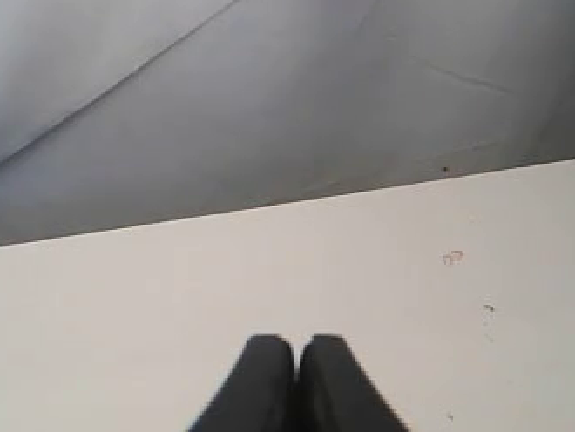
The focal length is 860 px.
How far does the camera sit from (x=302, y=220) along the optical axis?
680mm

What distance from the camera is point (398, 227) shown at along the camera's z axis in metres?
0.640

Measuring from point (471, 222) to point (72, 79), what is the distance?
51.9 cm

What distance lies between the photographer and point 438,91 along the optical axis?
94.6 cm

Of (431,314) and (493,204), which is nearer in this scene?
(431,314)

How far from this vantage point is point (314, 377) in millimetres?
102

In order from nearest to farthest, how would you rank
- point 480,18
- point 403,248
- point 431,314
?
1. point 431,314
2. point 403,248
3. point 480,18

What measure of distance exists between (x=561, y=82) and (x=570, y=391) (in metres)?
0.568

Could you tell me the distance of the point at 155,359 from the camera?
54.0 centimetres

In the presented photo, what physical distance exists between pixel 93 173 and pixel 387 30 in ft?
1.232

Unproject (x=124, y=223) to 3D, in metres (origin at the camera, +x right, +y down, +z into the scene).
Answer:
(-0.196, 0.009, 1.031)

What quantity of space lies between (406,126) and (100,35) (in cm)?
35.2

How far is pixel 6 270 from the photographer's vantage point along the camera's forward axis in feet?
2.279

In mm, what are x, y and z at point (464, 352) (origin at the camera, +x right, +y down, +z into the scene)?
(99, 77, 484)

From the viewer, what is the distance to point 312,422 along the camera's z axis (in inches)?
3.69

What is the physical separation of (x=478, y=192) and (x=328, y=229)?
119 mm

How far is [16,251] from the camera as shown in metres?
0.721

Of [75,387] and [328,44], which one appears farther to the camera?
[328,44]

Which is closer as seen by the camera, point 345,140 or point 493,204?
point 493,204

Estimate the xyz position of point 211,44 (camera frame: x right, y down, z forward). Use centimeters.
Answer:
(-8.2, -18.7, 93.0)

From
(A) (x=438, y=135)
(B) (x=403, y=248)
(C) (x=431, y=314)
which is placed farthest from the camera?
(A) (x=438, y=135)

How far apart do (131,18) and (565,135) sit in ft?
1.622

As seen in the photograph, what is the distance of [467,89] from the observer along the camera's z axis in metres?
0.944
